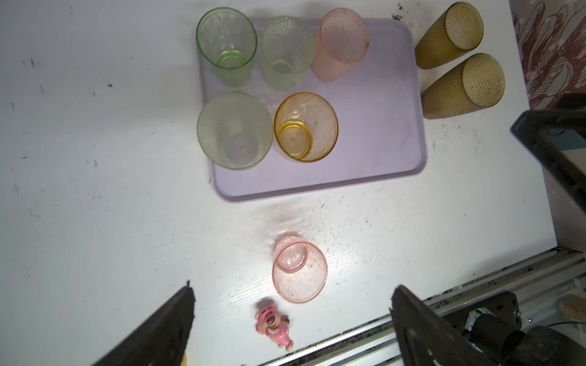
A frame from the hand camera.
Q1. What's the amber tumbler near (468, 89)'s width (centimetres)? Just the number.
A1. 6.8

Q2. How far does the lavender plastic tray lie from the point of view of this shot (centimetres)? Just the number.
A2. 37.4

